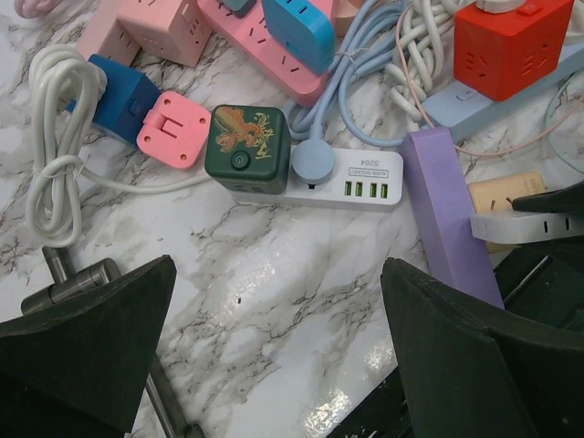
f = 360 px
[request] To widen the gap between the light blue round plug and the purple power strip by nudging only the purple power strip, which side of the purple power strip do you touch, right or left, in the camera's view?
(A) left (B) right
[reply] (A) left
[request] Does a rightward nudge carry the purple power strip toward the centre or away from the centre of the image?
(A) away from the centre (B) toward the centre
[reply] (A) away from the centre
